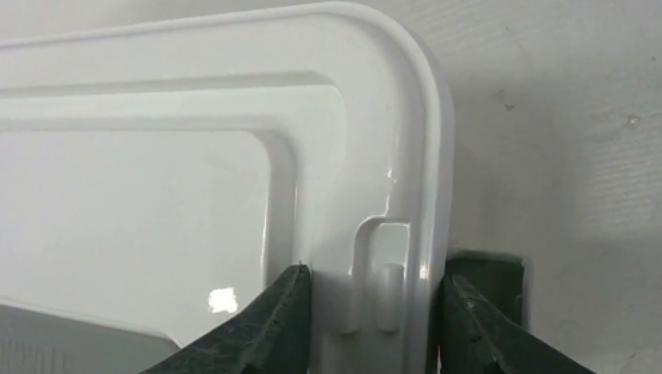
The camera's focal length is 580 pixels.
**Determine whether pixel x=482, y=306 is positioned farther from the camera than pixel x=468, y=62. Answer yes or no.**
no

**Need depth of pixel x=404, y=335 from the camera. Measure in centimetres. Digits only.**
13.0

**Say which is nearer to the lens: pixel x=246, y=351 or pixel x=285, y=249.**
pixel x=246, y=351

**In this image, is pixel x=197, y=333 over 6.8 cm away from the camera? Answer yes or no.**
yes

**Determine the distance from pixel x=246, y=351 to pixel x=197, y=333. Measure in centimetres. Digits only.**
7.6

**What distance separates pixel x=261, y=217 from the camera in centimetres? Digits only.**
15.3

